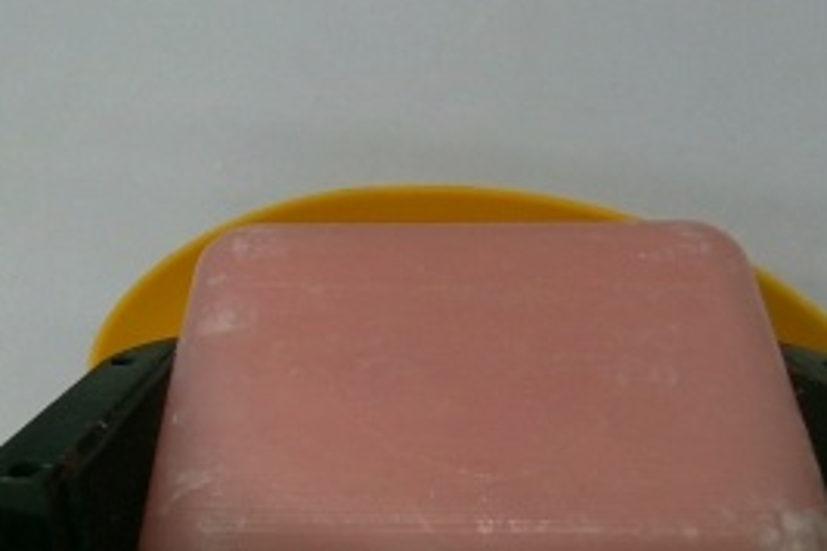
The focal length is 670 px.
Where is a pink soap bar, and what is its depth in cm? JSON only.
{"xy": [487, 450], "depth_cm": 7.2}
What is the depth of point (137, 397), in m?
0.080
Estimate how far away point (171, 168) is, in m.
0.191
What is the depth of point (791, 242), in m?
0.160
